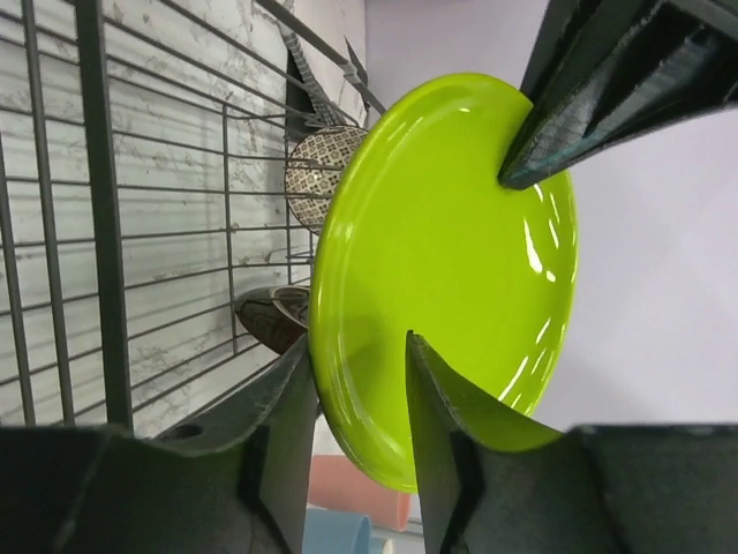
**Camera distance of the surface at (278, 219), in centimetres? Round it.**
49 centimetres

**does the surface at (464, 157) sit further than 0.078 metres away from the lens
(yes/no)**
Yes

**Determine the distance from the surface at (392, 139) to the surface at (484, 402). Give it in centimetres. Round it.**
8 centimetres

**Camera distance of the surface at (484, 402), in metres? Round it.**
0.09 metres

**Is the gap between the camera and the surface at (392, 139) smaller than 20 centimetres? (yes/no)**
Yes

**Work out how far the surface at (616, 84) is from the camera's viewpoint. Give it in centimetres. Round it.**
16 centimetres

